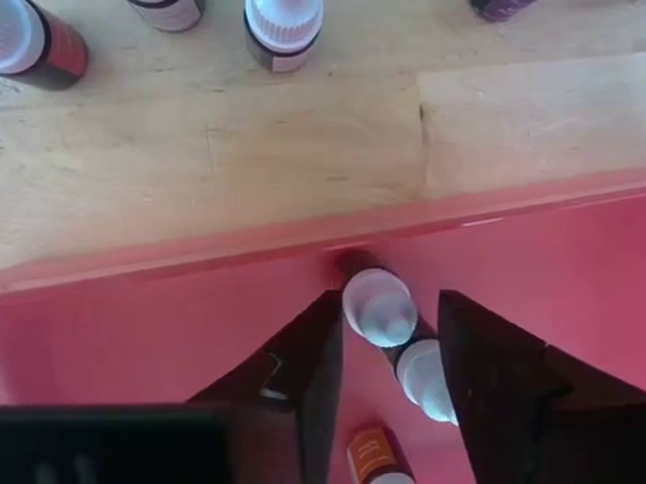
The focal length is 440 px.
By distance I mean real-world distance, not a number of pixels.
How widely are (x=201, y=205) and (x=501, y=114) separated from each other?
0.102m

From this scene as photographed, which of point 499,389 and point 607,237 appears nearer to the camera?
point 499,389

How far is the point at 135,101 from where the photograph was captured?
12.8cm

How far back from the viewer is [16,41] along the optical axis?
93mm

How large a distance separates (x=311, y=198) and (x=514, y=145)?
0.236 ft

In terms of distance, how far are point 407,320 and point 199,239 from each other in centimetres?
6.8

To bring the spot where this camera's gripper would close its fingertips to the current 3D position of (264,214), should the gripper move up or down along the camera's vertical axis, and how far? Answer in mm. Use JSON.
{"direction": "up", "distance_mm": 27}

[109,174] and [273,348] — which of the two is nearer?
[273,348]

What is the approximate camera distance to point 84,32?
12.3 centimetres

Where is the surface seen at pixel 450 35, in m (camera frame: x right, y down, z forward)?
(0.040, -0.066, 0.136)

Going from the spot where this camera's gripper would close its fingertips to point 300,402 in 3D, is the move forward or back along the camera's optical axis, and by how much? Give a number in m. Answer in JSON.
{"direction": "back", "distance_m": 0.049}

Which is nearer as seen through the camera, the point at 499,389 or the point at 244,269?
the point at 499,389

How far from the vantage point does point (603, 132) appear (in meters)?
0.149

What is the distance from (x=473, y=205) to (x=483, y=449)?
8.9 cm

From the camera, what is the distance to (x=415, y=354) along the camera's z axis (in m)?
0.120

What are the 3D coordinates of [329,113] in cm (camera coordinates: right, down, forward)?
(0.2, -4.0, 13.5)

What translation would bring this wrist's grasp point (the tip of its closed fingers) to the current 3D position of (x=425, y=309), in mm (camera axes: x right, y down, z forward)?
(17, 5, 44)

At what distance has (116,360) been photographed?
5.54 inches

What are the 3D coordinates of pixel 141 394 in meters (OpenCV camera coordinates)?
(-0.057, 0.049, 0.144)

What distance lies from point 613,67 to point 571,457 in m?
0.147

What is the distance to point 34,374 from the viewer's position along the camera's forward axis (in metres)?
0.138

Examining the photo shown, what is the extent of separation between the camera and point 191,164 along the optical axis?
5.23 inches

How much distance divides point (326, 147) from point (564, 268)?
0.099m

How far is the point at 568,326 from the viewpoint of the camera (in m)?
0.162

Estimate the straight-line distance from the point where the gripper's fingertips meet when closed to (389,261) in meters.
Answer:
0.041
